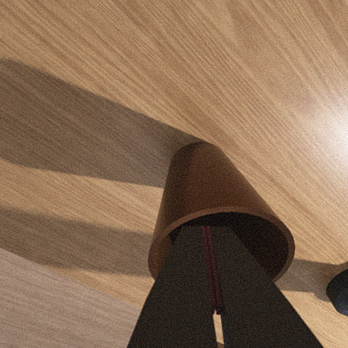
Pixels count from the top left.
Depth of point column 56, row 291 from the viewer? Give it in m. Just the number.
1.606
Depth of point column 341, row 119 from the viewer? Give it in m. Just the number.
0.167
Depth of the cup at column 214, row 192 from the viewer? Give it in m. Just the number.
0.101
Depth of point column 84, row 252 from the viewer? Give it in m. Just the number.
0.238
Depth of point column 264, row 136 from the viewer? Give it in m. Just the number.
0.173
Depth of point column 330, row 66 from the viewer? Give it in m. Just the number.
0.148
